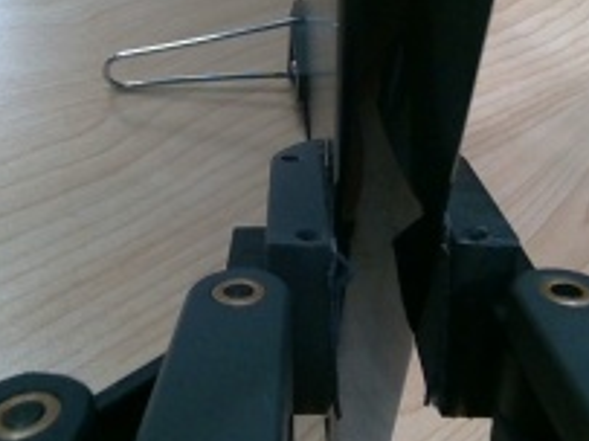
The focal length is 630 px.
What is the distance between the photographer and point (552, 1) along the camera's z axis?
0.366 m

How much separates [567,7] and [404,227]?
13.68 inches

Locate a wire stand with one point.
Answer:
(195, 65)

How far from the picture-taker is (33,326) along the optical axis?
6.44 inches

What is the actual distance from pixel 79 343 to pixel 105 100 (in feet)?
0.298

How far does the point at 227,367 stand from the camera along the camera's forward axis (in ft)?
0.207

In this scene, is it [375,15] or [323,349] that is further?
[323,349]

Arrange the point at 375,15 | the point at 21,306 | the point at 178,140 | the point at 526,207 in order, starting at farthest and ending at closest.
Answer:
the point at 526,207, the point at 178,140, the point at 21,306, the point at 375,15

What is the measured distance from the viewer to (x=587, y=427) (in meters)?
0.056

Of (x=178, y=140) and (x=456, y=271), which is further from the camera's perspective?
(x=178, y=140)

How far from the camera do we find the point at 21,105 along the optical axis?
8.07 inches

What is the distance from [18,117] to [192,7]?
0.314 ft

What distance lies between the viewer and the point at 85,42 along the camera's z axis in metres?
0.232

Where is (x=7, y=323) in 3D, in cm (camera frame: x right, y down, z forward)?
(-7.3, 2.6, 16.2)

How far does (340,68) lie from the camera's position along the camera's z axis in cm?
6.8

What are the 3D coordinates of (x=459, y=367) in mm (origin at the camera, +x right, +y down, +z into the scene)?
(22, 19, 85)

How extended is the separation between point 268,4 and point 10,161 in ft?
0.462

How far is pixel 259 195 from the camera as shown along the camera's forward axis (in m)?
0.211
